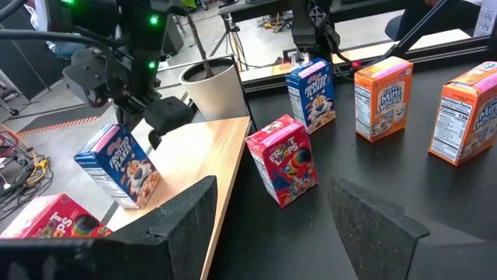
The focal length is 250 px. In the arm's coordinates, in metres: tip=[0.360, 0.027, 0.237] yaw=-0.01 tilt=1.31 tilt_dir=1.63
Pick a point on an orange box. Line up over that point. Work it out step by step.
Orange box: at (463, 137)
Where the gripper would land: below the picture
Offset right in the picture ≈ 0.228 m
Offset up in the picture ≈ 0.190 m
Picture right, in the arm's axes = (cos(yaw), sin(yaw)) = (cos(-0.01), sin(-0.01)) = (1.000, -0.010)
Picture up, in the arm's axes = (-sin(yaw), cos(yaw)) = (0.010, 1.000)
Move = offset right × picture right + offset up × picture up = 0.228 × (1.000, -0.010) + 0.190 × (0.010, 1.000) = (0.230, 0.188) m
New position = tip + move = (0.360, 0.027) + (0.230, 0.188) = (0.590, 0.215) m
Distance to move = √(0.230² + 0.188²) = 0.297 m
Lined up already (within 0.02 m)? 0.297 ≥ 0.02, so no
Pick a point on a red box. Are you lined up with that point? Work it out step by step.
Red box: at (52, 217)
Where the gripper would land: below the picture
Offset right in the picture ≈ -0.257 m
Offset up in the picture ≈ 0.094 m
Picture right, in the arm's axes = (cos(yaw), sin(yaw)) = (cos(-0.01), sin(-0.01)) = (1.000, -0.010)
Picture up, in the arm's axes = (-sin(yaw), cos(yaw)) = (0.010, 1.000)
Move = offset right × picture right + offset up × picture up = -0.257 × (1.000, -0.010) + 0.094 × (0.010, 1.000) = (-0.256, 0.097) m
New position = tip + move = (0.360, 0.027) + (-0.256, 0.097) = (0.104, 0.124) m
Distance to move = √((-0.256)² + 0.097²) = 0.274 m
Lined up (within 0.02 m)? 0.274 ≥ 0.02, so no
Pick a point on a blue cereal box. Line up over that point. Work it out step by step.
Blue cereal box: at (309, 84)
Where the gripper would land: below the picture
Offset right in the picture ≈ 0.063 m
Offset up in the picture ≈ 0.341 m
Picture right, in the arm's axes = (cos(yaw), sin(yaw)) = (cos(-0.01), sin(-0.01)) = (1.000, -0.010)
Picture up, in the arm's axes = (-sin(yaw), cos(yaw)) = (0.010, 1.000)
Move = offset right × picture right + offset up × picture up = 0.063 × (1.000, -0.010) + 0.341 × (0.010, 1.000) = (0.066, 0.340) m
New position = tip + move = (0.360, 0.027) + (0.066, 0.340) = (0.426, 0.367) m
Distance to move = √(0.066² + 0.340²) = 0.346 m
Lined up already (within 0.02 m)? 0.346 ≥ 0.02, so no
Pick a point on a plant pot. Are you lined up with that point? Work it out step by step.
Plant pot: at (216, 93)
Where the gripper would land: below the picture
Offset right in the picture ≈ -0.117 m
Offset up in the picture ≈ 0.402 m
Picture right, in the arm's axes = (cos(yaw), sin(yaw)) = (cos(-0.01), sin(-0.01)) = (1.000, -0.010)
Picture up, in the arm's axes = (-sin(yaw), cos(yaw)) = (0.010, 1.000)
Move = offset right × picture right + offset up × picture up = -0.117 × (1.000, -0.010) + 0.402 × (0.010, 1.000) = (-0.113, 0.403) m
New position = tip + move = (0.360, 0.027) + (-0.113, 0.403) = (0.247, 0.430) m
Distance to move = √((-0.113)² + 0.403²) = 0.419 m
Lined up (within 0.02 m)? 0.419 ≥ 0.02, so no
